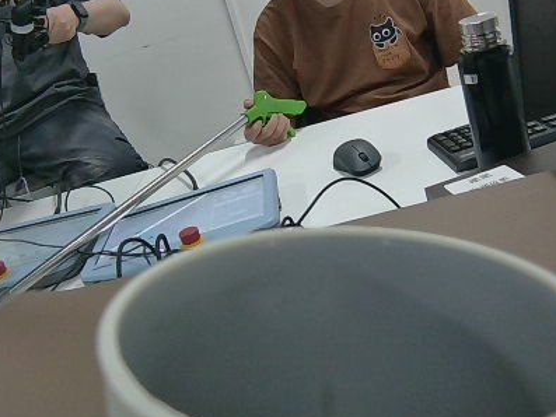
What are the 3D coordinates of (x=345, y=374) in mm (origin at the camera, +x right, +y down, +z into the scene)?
(16, 39, 154)

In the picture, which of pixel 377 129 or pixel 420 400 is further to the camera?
pixel 377 129

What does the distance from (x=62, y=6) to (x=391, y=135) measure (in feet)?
2.839

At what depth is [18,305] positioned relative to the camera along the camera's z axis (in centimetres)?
73.1

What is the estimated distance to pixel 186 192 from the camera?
1110 millimetres

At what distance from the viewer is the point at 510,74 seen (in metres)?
0.784

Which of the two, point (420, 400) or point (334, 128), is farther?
point (334, 128)

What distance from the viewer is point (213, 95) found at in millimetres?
2573

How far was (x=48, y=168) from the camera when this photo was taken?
63.25 inches

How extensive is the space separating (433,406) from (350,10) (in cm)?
142.0

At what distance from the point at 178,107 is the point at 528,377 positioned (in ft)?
8.289

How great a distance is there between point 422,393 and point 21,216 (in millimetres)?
1320

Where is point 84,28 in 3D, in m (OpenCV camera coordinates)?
(-0.479, -0.446, 1.582)

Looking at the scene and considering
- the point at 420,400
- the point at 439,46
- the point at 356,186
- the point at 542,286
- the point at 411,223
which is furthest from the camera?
the point at 439,46

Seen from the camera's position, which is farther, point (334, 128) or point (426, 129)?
point (334, 128)

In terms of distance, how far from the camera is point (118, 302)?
124 millimetres

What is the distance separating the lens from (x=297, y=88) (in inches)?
61.81

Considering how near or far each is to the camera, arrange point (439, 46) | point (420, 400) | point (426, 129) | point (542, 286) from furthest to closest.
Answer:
1. point (439, 46)
2. point (426, 129)
3. point (420, 400)
4. point (542, 286)

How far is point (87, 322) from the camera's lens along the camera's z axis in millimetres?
648

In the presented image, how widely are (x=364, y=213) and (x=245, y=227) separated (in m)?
0.169

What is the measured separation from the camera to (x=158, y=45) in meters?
2.478

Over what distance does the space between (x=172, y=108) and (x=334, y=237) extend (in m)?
2.507

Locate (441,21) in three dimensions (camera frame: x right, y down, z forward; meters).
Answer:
(0.376, -0.429, 1.458)
